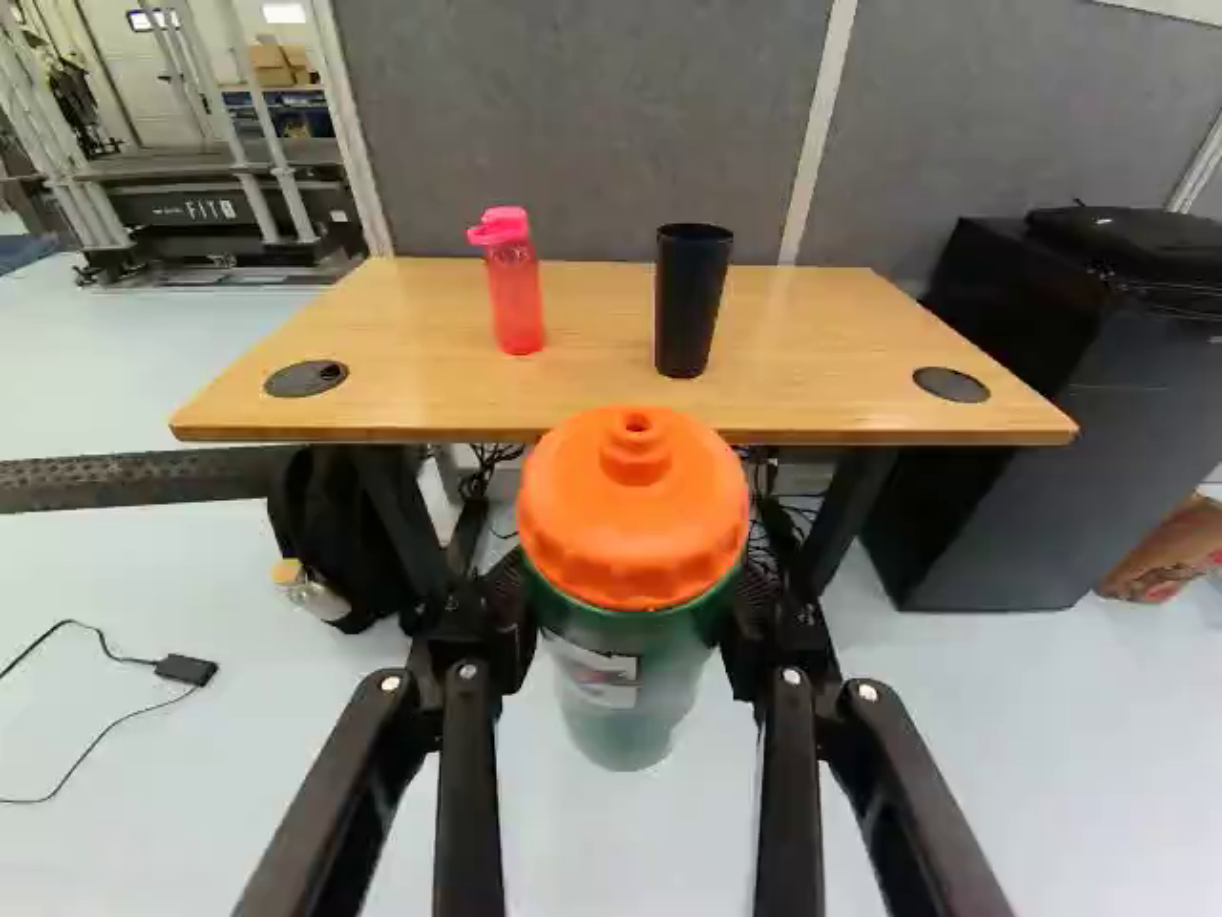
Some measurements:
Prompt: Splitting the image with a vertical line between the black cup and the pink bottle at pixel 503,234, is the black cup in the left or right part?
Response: Right

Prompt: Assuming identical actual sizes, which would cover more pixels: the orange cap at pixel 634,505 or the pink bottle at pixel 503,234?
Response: The orange cap

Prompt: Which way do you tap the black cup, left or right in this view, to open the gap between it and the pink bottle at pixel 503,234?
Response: Right

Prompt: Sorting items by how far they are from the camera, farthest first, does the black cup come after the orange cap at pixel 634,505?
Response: No

